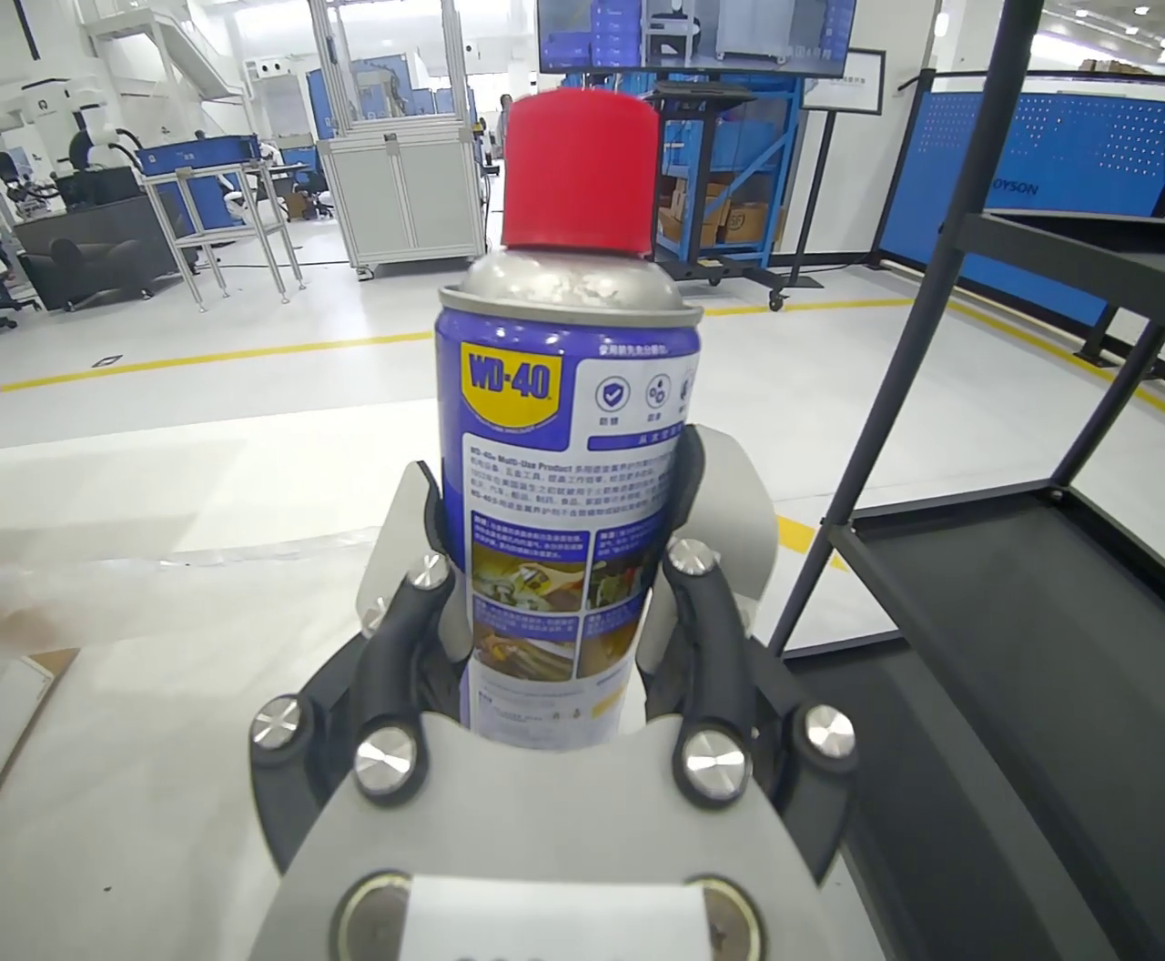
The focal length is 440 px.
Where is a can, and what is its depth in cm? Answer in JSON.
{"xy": [564, 359], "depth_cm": 7.8}
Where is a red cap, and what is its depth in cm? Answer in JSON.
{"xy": [580, 151], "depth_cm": 7.9}
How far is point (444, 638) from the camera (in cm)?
8.5
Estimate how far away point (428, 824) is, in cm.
4.9
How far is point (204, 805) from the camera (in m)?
0.156
